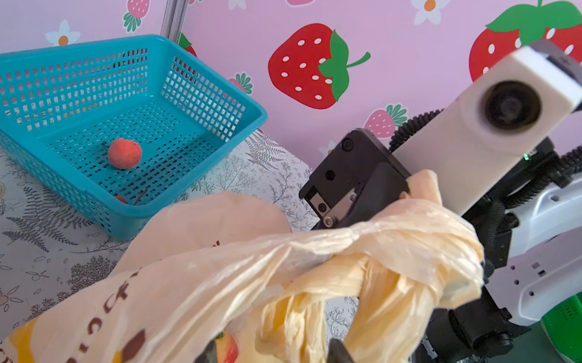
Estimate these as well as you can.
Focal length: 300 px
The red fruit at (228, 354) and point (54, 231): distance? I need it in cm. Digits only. 33.6
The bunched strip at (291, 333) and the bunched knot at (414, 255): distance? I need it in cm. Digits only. 5.2
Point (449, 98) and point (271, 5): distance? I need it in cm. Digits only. 41.2
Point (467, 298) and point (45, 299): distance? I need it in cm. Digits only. 37.0
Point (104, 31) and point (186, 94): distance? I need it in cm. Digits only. 19.3
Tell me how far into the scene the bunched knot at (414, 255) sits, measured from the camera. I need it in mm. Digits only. 111
